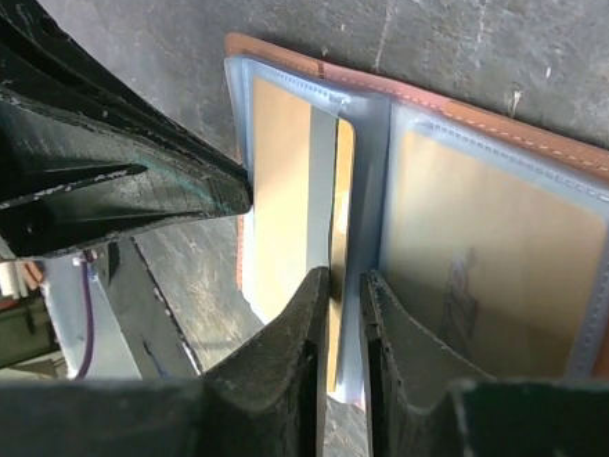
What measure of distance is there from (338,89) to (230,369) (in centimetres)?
7.8

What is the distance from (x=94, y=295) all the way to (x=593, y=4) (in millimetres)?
522

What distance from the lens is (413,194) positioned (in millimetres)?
127

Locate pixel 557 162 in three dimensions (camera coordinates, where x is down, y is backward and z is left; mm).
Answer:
(-12, -95, -46)

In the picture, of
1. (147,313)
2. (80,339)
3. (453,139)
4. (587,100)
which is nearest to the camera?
(587,100)

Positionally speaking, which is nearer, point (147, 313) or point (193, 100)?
point (193, 100)

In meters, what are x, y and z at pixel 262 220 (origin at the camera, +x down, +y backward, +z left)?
(-0.003, -0.187, 0.014)

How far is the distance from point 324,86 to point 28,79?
86 millimetres

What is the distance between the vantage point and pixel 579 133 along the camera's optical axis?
0.307 feet

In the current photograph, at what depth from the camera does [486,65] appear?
108 mm

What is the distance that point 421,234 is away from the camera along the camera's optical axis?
12.7cm

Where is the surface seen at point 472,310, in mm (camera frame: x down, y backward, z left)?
(18, -116, -37)

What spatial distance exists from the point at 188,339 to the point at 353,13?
239 mm

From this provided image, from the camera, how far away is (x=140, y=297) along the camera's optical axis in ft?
1.292

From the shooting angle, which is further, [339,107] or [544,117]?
[339,107]

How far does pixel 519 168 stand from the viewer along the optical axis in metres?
0.100

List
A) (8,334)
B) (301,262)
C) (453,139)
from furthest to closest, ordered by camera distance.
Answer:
(8,334) > (301,262) > (453,139)

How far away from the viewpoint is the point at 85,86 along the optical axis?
17.3cm

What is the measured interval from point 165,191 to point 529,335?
4.94 inches

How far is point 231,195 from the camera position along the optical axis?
0.610 feet

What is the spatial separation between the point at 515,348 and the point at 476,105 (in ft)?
0.168

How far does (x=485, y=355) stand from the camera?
4.56 inches

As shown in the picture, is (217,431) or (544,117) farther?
(544,117)
